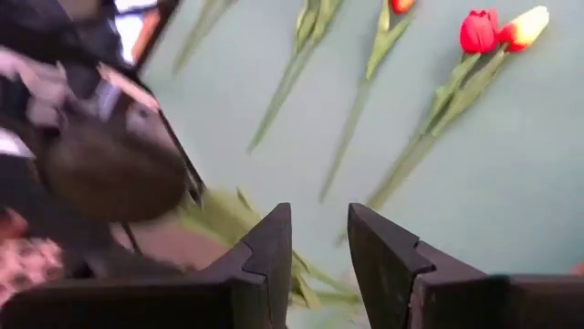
Q1. In the wrist cam view, is the flower located at x=520, y=33 up or down from where the gripper points, and by how much? Round it. Don't use digits.
A1. Up by eight centimetres

Q2. After a 36 centimetres push forward along its pointing axis, is the end effector still shy of the flower located at x=520, y=33? Return a boolean.
A2. False

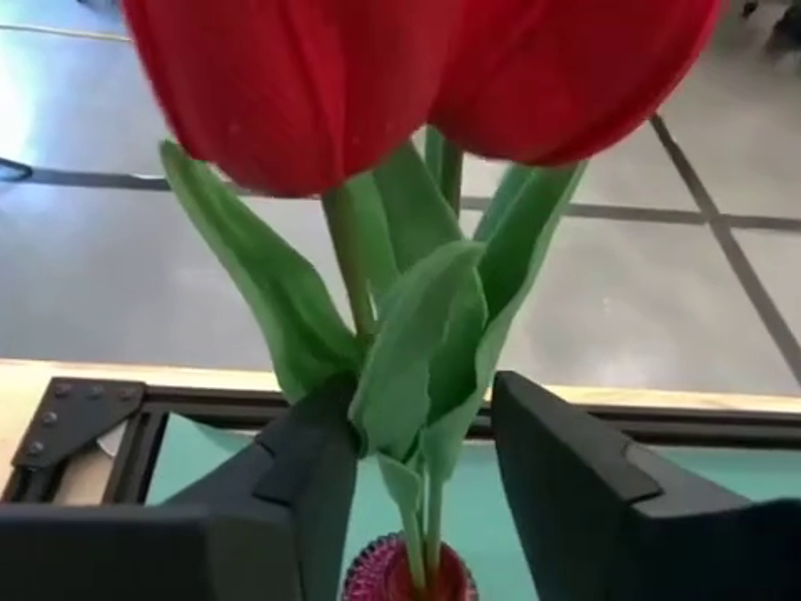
Q3. In the wrist cam view, is the red tulip located at x=296, y=80 up or down from where the gripper points, and by how much? Round it. Don't use digits.
A3. Up by six centimetres

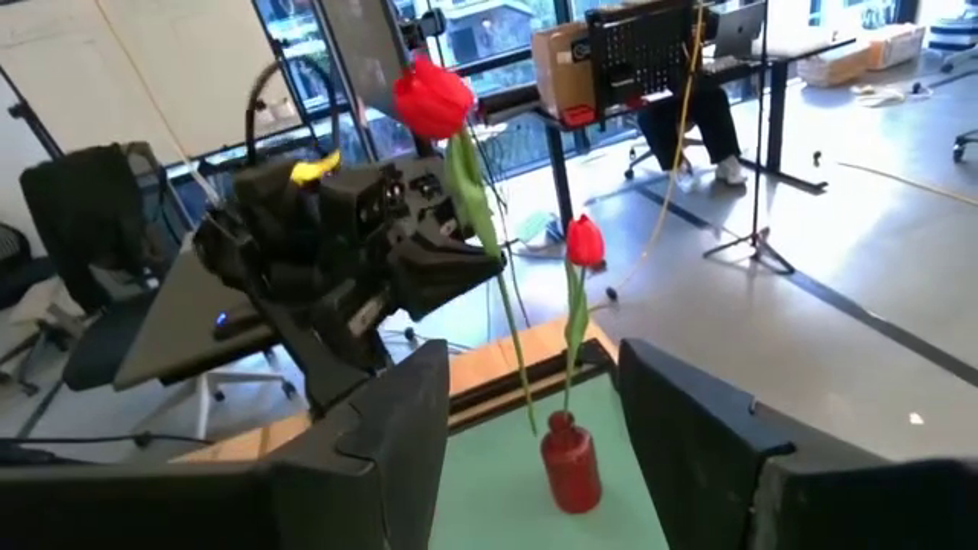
Q4. In the wrist cam view, is the red tulip located at x=433, y=93 up or down from where the gripper points, and by how much? Round it. Don't use digits.
A4. Up by five centimetres

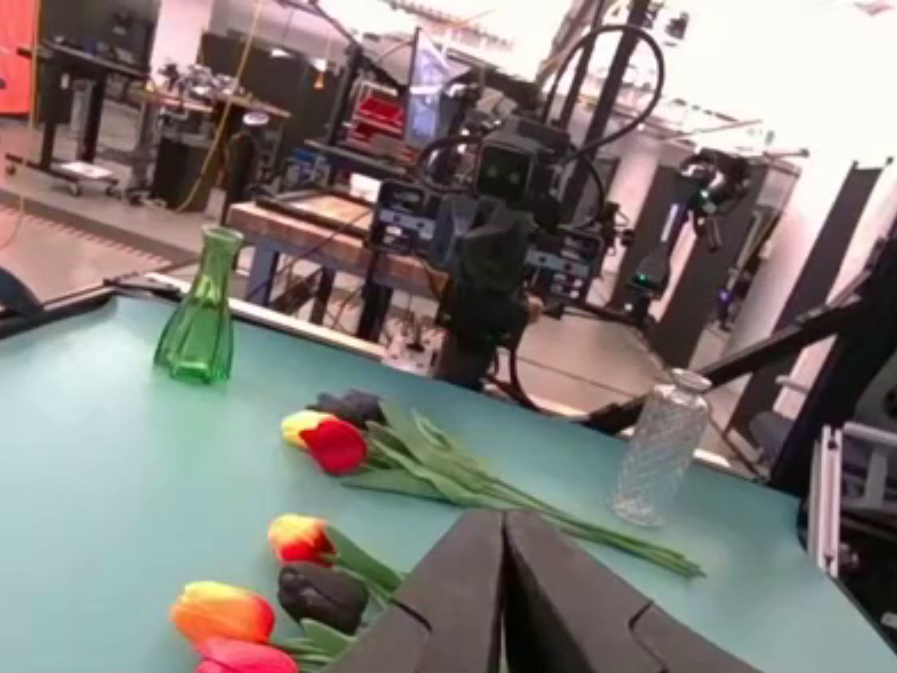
Q5. In the wrist cam view, is the dark tulip located at x=323, y=596 up or down from where the gripper points, and by how much? Round it. Don't use digits.
A5. Down by fifteen centimetres

